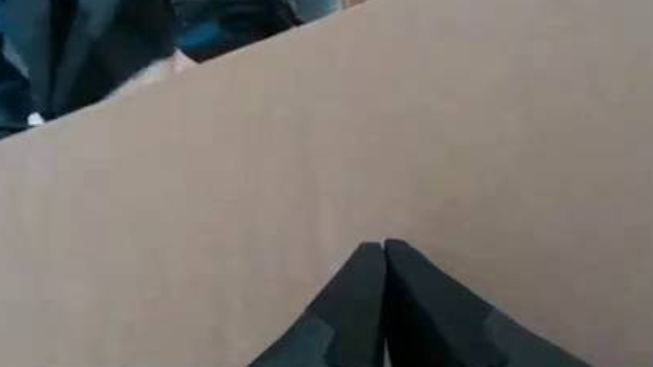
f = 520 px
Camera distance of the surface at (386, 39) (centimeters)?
Close to 14.2 centimeters.

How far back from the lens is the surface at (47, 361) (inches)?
Roughly 5.4 inches.

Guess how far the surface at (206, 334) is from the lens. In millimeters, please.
That's 125 millimeters.

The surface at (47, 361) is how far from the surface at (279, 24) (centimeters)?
Around 18.2 centimeters.

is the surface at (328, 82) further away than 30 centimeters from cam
No

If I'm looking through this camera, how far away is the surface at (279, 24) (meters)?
Depth: 0.260 meters.

